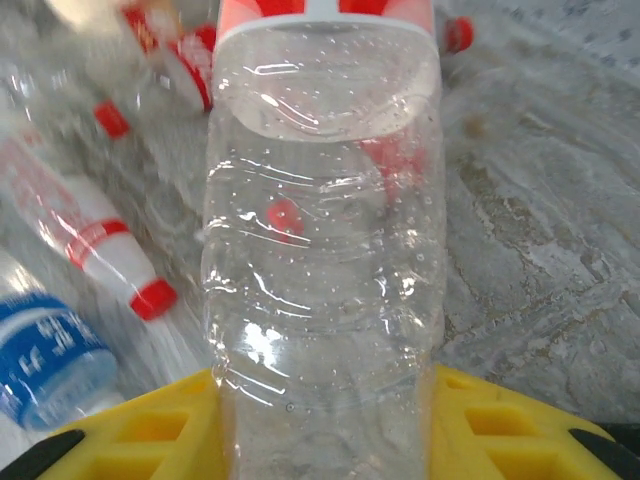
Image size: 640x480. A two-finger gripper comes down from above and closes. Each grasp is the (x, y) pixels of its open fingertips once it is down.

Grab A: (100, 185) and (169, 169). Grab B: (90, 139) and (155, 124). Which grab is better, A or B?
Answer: B

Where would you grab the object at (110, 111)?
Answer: [[103, 150], [143, 125]]

